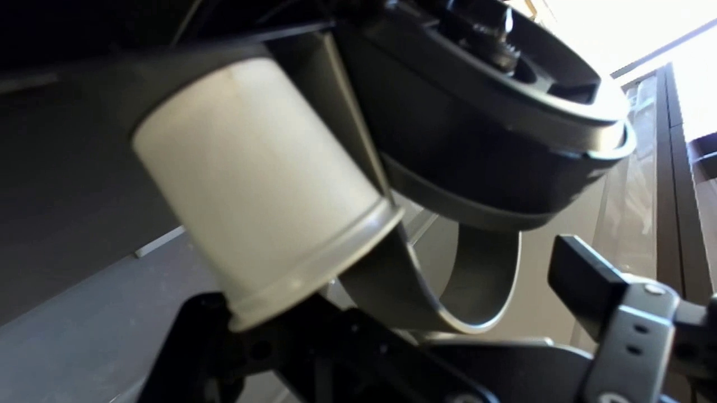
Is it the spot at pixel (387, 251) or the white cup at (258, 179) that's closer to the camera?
The white cup at (258, 179)

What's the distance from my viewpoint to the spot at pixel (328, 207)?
80 mm

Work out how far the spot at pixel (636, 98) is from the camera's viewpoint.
999 mm

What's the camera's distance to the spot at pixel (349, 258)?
78 mm

